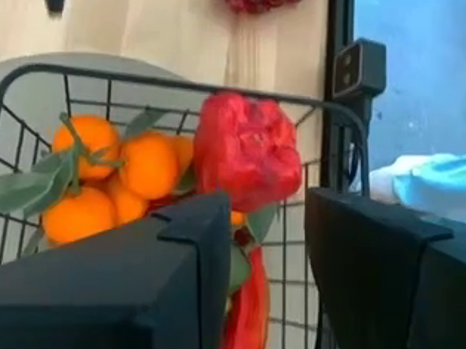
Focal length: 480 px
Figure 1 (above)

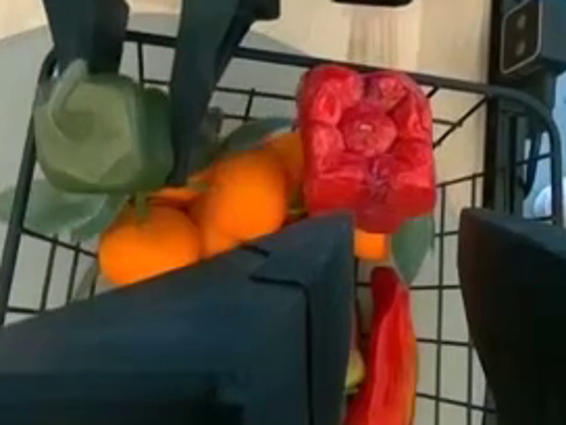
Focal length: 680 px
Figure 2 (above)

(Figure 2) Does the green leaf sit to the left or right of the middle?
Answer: right
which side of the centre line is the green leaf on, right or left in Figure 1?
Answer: left
